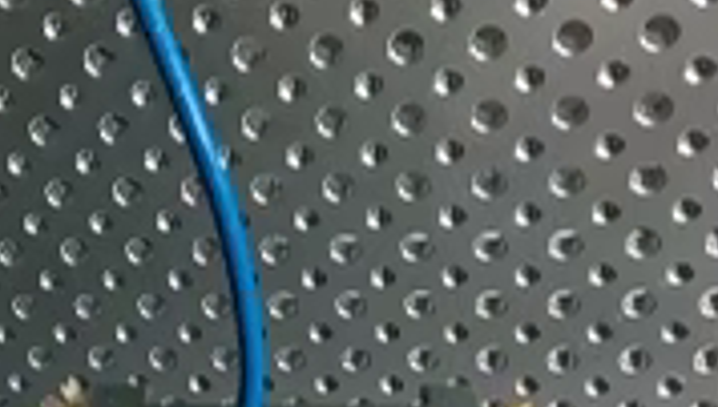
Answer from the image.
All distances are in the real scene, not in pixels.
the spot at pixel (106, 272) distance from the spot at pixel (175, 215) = 3.1 cm
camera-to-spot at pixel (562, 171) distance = 32.9 cm
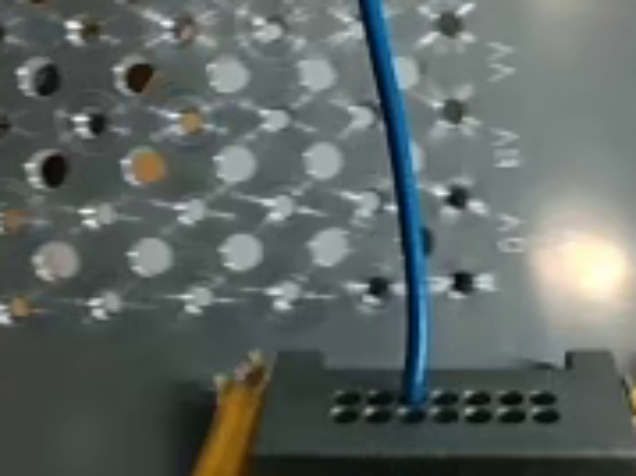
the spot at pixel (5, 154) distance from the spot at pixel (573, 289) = 13.2 cm
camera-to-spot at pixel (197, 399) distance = 24.5 cm
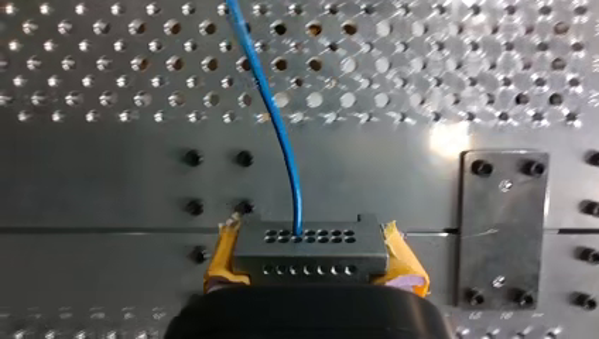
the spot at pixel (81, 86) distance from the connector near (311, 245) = 19.9 cm
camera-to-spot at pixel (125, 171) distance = 25.5 cm
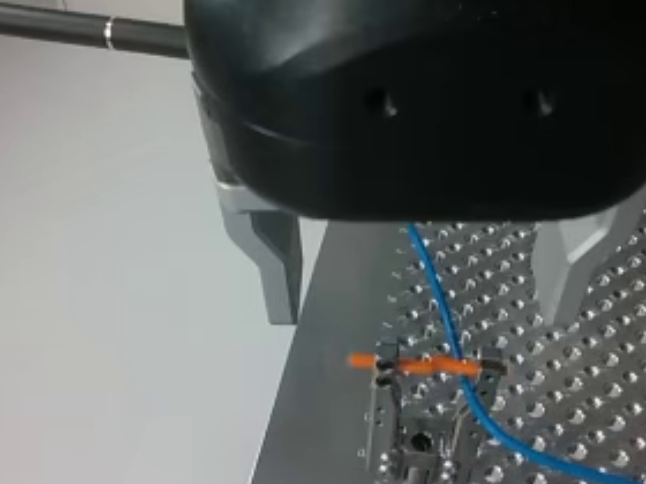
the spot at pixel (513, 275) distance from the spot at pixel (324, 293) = 11.5 cm
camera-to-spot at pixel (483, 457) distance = 33.2 cm
